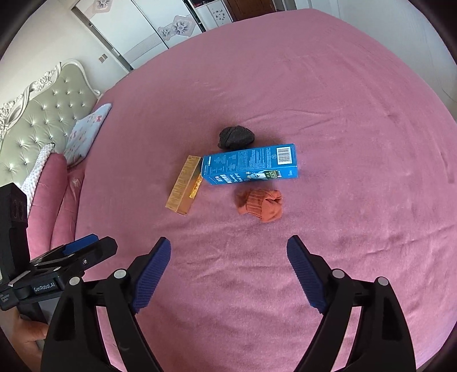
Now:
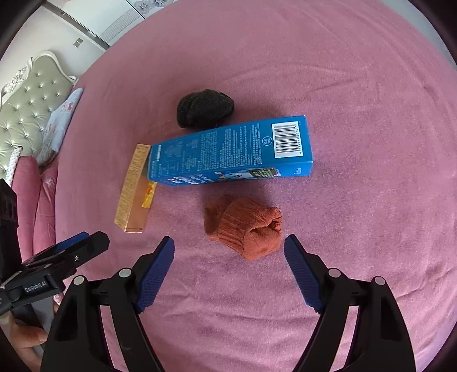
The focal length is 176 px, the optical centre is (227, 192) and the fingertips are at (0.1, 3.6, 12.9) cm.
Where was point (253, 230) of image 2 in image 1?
[266, 200]
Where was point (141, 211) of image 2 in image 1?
[187, 201]
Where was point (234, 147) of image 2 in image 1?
[257, 159]
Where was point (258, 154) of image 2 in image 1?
[269, 163]
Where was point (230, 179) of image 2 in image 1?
[253, 179]
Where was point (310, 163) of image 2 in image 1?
[296, 167]
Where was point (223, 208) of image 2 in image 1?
[248, 193]
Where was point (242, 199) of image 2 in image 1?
[261, 186]
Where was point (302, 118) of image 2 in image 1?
[292, 144]
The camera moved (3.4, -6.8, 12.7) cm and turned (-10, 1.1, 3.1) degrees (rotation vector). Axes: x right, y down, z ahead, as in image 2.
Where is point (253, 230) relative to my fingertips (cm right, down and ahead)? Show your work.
Same point in image 1: (266, 200)
Lens distortion: small
With the camera's turn undone = (266, 200) rotated by (10, -1.1, -3.1) degrees = (262, 167)
Disparity in y = 167 − 230 = -63 px
Pixels from centre = 167 − 192 = -25 px
Depth = (focal length × move down − pixels from centre × move ahead) ÷ disparity = (176 × (-6.8) − (-25) × 12.7) ÷ (-63) = (-1196.8 − (-317.5)) ÷ (-63) = -879.3 ÷ (-63) = 14.0 cm
Right of the camera = (x − centre x) × depth ÷ focal length = (253 − 227) × 14.0 ÷ 176 = 2.1 cm
Down from the camera = (y − centre y) × depth ÷ focal length = (230 − 192) × 14.0 ÷ 176 = 3.0 cm
From the fingertips = (right, down, depth) − fingertips = (2.1, 3.0, 14.0) − (0.1, 3.6, 12.9) = (2.0, -0.6, 1.1) cm
Between the fingers? maybe
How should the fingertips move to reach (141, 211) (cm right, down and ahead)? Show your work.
Same point in image 1: (187, 201)
Lens distortion: too large to triangulate
Depth by eye ≈ 23.0 cm
Right of the camera ≈ -12.4 cm
Down from the camera ≈ 2.8 cm
From the fingertips = (right, down, depth) − fingertips = (-12.4, 2.8, 23.0) − (0.1, 3.6, 12.9) = (-12.5, -0.8, 10.1) cm
Between the fingers? no
